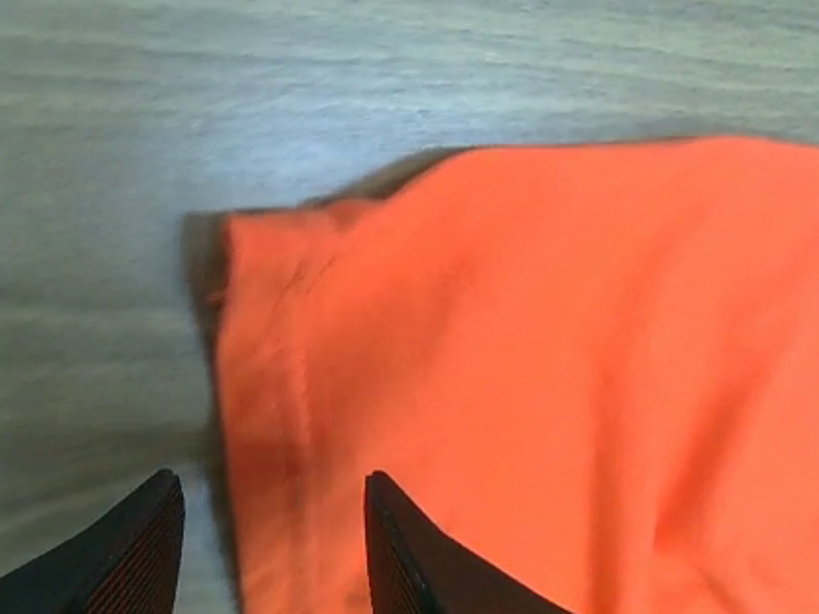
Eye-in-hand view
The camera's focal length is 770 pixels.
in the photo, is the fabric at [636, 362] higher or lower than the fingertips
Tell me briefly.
The fabric at [636, 362] is higher in the photo.

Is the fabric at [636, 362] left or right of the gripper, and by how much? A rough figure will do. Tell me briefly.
From here, 94 mm to the right.

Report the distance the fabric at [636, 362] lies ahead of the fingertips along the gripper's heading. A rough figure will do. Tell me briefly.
Estimated 52 mm.

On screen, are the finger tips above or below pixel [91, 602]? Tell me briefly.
The finger tips appear above pixel [91, 602] in the image.

